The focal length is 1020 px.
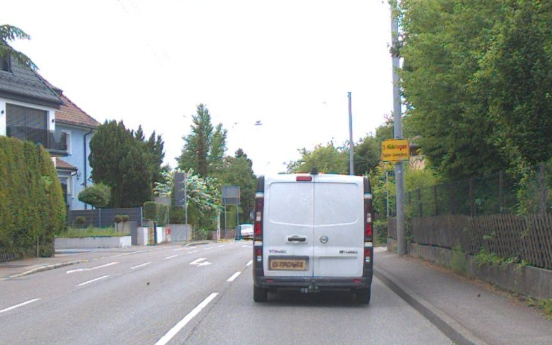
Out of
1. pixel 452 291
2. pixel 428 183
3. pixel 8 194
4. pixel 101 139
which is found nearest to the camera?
pixel 452 291

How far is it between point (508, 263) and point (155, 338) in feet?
19.9

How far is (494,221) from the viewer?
1670 cm

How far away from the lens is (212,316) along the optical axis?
13.8 meters

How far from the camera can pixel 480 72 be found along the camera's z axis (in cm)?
1558

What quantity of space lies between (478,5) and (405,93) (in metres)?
3.86

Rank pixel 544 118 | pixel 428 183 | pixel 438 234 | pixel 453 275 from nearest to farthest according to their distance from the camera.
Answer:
pixel 544 118
pixel 453 275
pixel 438 234
pixel 428 183

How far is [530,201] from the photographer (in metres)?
14.4

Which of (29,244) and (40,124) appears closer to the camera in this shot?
(29,244)

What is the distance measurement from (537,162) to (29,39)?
2293 centimetres

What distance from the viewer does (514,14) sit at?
54.8ft

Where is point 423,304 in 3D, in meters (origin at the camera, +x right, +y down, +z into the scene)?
(2.10, 1.79, 14.38)

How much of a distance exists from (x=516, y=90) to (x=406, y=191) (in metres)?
16.8

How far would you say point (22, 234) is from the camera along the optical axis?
32622 mm

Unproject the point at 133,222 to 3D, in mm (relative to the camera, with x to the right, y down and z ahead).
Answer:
(-7968, 2649, 57779)

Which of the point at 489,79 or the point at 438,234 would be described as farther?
the point at 438,234

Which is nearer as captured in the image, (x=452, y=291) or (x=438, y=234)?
(x=452, y=291)

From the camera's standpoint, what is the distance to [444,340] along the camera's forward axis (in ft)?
37.7

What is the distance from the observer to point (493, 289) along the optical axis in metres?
15.9

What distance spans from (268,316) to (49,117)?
43584 mm

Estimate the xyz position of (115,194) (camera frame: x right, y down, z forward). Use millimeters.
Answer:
(-10124, 1349, 65032)

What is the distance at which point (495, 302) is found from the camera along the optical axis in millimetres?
14139

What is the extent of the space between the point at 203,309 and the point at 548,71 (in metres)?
6.96
